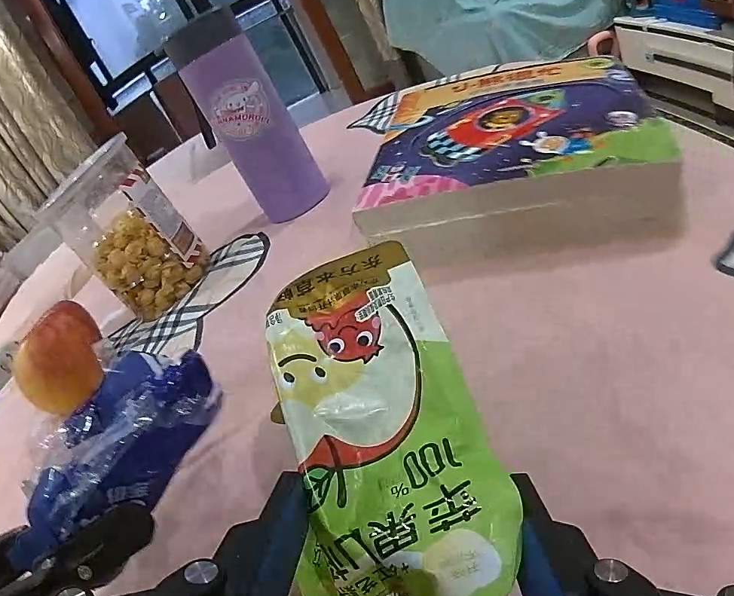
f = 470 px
camera depth of the boxed puzzle at 520,163: 23 cm
camera-to-green juice pouch at 392,472 distance: 11 cm
camera depth of the tumbler at 256,125: 35 cm
range to the blue plastic wrapper at 120,441: 15 cm
camera range to the spot at 81,41: 283 cm
distance camera to the spot at 381,574: 10 cm
distance camera to the spot at 334,335: 13 cm
the spot at 428,489 z-depth: 10 cm
